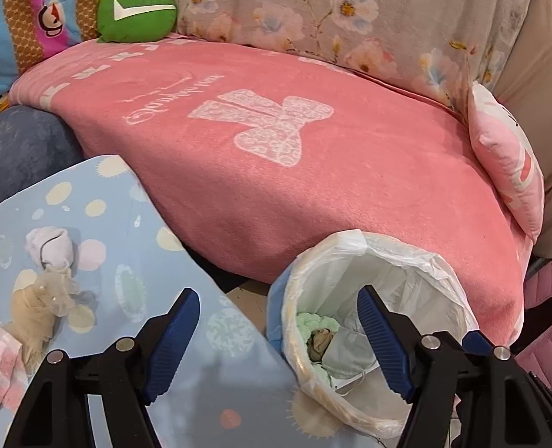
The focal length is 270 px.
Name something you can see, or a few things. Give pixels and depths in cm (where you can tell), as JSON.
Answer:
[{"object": "small pink pillow", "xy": [506, 162]}, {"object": "green check-mark cushion", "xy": [137, 19], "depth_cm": 71.6}, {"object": "white wad", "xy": [48, 244], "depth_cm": 21.8}, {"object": "white plastic bag", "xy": [441, 270], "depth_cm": 31.1}, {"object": "pink blanket", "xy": [319, 179], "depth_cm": 37.1}, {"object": "light blue dotted cloth", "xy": [198, 414], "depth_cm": 18.8}]

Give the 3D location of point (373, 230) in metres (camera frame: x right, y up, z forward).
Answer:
(0.129, -0.010, 0.340)

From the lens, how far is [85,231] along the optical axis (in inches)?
11.25

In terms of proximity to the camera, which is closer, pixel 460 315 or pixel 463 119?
pixel 460 315

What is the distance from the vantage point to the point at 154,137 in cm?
38.5

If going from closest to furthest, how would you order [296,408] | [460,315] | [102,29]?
[296,408] → [460,315] → [102,29]

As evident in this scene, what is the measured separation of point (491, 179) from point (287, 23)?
810 millimetres

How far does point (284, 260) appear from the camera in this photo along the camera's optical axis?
0.432m

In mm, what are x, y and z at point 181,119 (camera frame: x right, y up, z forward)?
(-159, 176, 407)

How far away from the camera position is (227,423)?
0.616 ft

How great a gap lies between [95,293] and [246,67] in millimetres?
664

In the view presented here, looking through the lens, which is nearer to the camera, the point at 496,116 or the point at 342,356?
the point at 342,356

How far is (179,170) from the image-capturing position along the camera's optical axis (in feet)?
1.288

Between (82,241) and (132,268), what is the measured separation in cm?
8.7

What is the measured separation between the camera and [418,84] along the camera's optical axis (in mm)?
714

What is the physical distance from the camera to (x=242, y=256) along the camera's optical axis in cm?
44.9

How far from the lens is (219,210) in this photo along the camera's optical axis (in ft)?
1.364

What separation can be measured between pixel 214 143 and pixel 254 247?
0.173m
